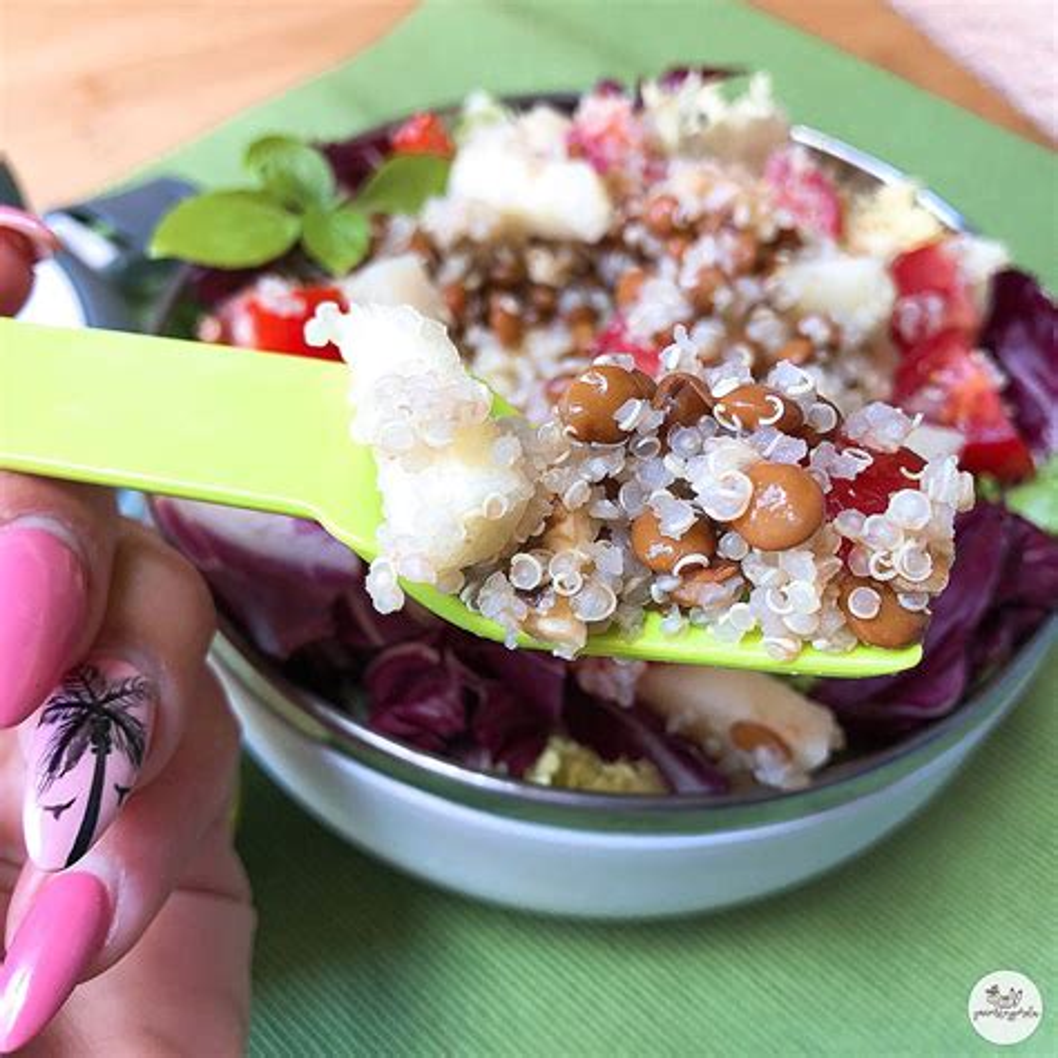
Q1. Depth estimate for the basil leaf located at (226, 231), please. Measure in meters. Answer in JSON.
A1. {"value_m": 0.319}

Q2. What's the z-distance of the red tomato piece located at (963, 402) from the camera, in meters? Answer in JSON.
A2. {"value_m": 0.313}

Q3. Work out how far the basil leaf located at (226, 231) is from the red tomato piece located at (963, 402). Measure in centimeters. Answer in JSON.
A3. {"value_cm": 11.7}

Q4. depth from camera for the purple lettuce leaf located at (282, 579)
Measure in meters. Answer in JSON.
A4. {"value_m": 0.283}

